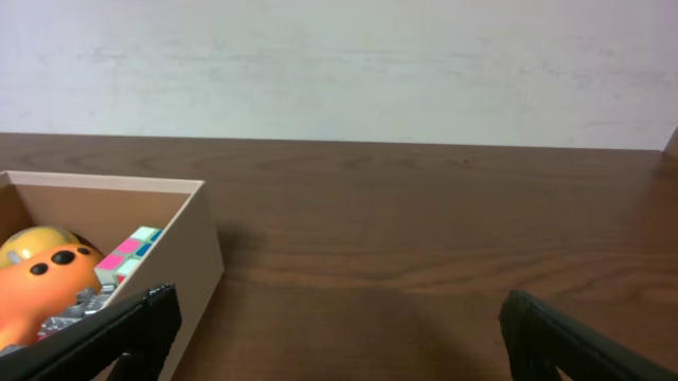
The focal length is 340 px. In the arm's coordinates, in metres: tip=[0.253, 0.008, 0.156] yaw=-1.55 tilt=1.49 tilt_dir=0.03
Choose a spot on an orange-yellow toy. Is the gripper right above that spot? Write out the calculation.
Orange-yellow toy: at (38, 238)
Spot straight below the gripper: below the picture
Gap right in the picture: about -0.262 m
Gap up in the picture: about 0.166 m
Picture right, in the arm's axes = (cos(yaw), sin(yaw)) = (cos(-1.55), sin(-1.55)) = (0.021, -1.000)
Picture up, in the arm's axes = (-sin(yaw), cos(yaw)) = (1.000, 0.021)
Move = gap right * picture right + gap up * picture up = -0.262 * (0.021, -1.000) + 0.166 * (1.000, 0.021) = (0.160, 0.265) m
Target = tip + move = (0.253, 0.008) + (0.160, 0.265) = (0.413, 0.273) m
Length of the move = sqrt(0.160^2 + 0.265^2) = 0.310 m
Lined up (within 0.02 m)? 0.310 >= 0.02, so no
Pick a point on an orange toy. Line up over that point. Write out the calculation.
Orange toy: at (43, 280)
Spot straight below the gripper: below the picture
Gap right in the picture: about -0.213 m
Gap up in the picture: about 0.111 m
Picture right, in the arm's axes = (cos(yaw), sin(yaw)) = (cos(-1.55), sin(-1.55)) = (0.021, -1.000)
Picture up, in the arm's axes = (-sin(yaw), cos(yaw)) = (1.000, 0.021)
Move = gap right * picture right + gap up * picture up = -0.213 * (0.021, -1.000) + 0.111 * (1.000, 0.021) = (0.107, 0.215) m
Target = tip + move = (0.253, 0.008) + (0.107, 0.215) = (0.360, 0.223) m
Length of the move = sqrt(0.107^2 + 0.215^2) = 0.240 m
Lined up before moving (within 0.02 m)? 0.240 >= 0.02, so no
